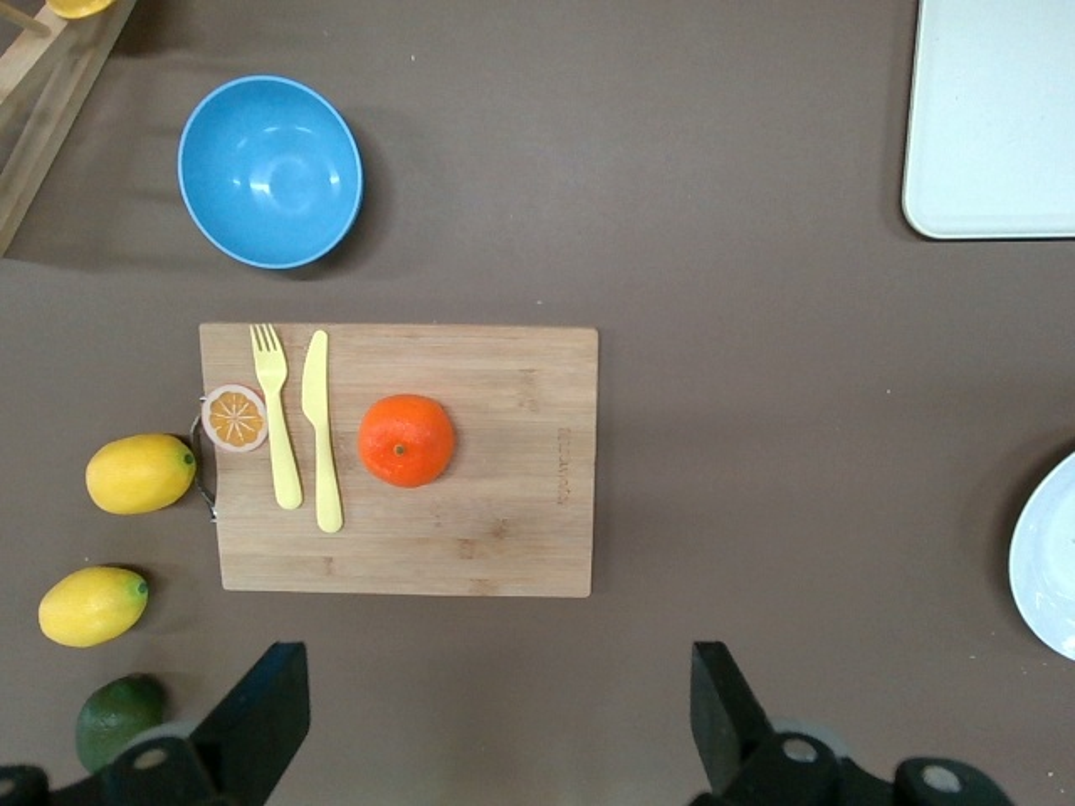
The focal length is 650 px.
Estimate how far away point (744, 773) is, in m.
0.101
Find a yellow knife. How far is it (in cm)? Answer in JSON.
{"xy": [314, 373], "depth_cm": 54.3}
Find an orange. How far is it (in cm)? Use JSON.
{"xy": [405, 432], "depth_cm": 49.7}
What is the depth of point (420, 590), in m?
0.583
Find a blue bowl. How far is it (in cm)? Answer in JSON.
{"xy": [271, 163], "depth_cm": 51.2}
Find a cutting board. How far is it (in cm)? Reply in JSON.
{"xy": [501, 528], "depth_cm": 57.0}
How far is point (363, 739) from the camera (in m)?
0.622
